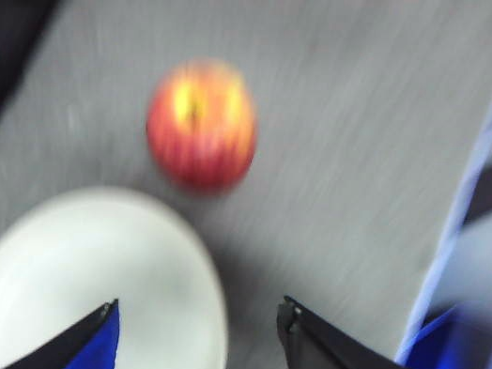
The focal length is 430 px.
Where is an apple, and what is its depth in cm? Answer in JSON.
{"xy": [200, 127], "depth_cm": 26.3}
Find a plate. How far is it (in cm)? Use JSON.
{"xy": [92, 248], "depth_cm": 31.9}
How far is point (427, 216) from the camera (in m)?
0.274
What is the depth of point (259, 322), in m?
0.285
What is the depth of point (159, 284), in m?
0.306
